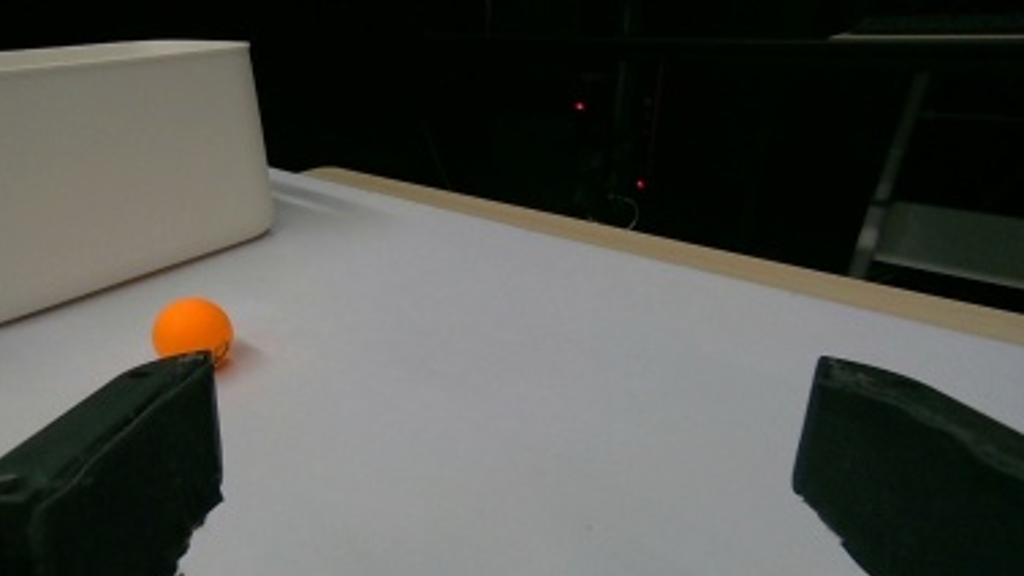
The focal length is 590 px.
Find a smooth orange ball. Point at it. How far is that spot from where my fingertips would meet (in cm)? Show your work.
Where the fingertips would meet: pixel (493, 360), depth: about 11.2 cm
Smooth orange ball: pixel (194, 324), depth: about 30.0 cm
Ahead = object depth - fingertip depth = 30.0 - 11.2 = 18.8 cm
Right of the fingertips: about -13.7 cm
Down from the fingertips: about -0.7 cm
Distance = sqrt(ahead^2 + right^2 + down^2) = sqrt(18.8^2 + (-13.7)^2 + (-0.7)^2) = 23.3 cm
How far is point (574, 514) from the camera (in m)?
0.226
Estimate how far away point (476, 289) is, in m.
0.402
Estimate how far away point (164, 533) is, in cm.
7.4
